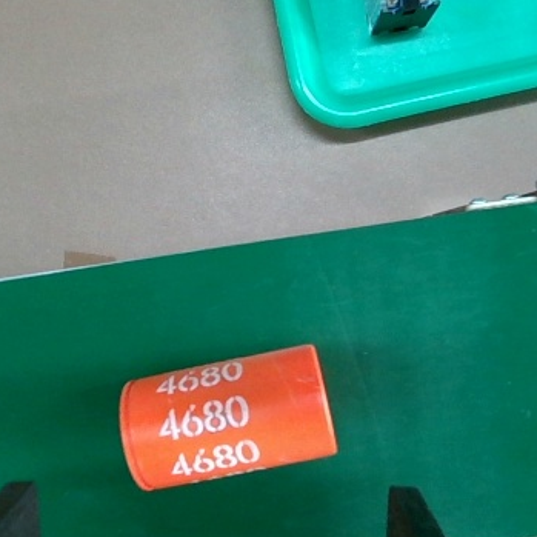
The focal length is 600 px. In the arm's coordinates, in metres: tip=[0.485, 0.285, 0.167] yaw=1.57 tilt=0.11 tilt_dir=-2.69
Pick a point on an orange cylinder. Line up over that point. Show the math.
Orange cylinder: at (231, 417)
Where the gripper would land: (228, 464)
Gap right in the picture ~ 0.001 m
Gap up in the picture ~ 0.016 m
Picture right, in the arm's axes = (cos(yaw), sin(yaw)) = (cos(1.57), sin(1.57)) = (0.001, 1.000)
Picture up, in the arm's axes = (-sin(yaw), cos(yaw)) = (-1.000, 0.001)
Move = gap right * picture right + gap up * picture up = 0.001 * (0.001, 1.000) + 0.016 * (-1.000, 0.001) = (-0.016, 0.001) m
Target = tip + move = (0.485, 0.285) + (-0.016, 0.001) = (0.469, 0.286) m
Distance to move = sqrt((-0.016)**2 + 0.001**2) = 0.016 m
Lined up before the move (within 0.02 m)? 0.016 < 0.02, so yes
